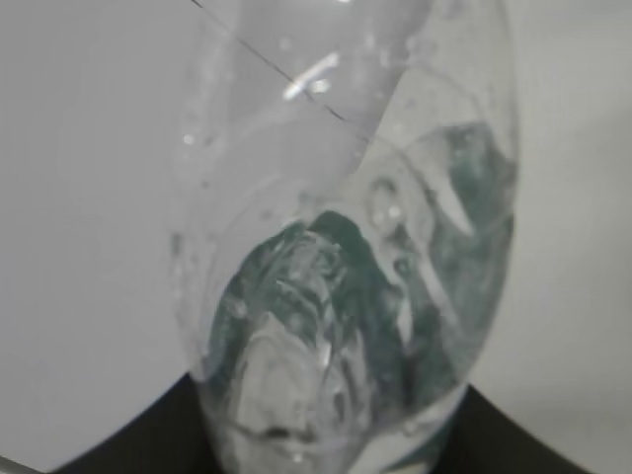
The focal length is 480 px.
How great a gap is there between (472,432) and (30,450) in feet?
1.491

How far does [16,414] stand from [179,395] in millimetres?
418

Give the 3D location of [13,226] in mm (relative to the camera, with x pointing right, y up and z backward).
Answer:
(-241, -3, -385)

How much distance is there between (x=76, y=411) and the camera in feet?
1.325

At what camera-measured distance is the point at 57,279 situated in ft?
1.257

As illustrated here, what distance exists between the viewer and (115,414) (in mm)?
397

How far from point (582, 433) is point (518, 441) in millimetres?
153

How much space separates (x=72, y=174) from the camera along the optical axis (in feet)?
1.242

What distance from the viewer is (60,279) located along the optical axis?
1.255 feet

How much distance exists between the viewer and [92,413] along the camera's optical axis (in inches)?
15.85

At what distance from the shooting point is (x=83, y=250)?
0.377 metres

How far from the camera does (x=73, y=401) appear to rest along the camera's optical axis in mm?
402

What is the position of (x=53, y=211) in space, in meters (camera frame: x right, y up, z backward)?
(-0.206, 0.009, -0.380)

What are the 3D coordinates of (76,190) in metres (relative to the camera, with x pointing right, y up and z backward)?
(-0.188, 0.026, -0.377)

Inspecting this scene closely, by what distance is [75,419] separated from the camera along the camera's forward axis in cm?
40.5
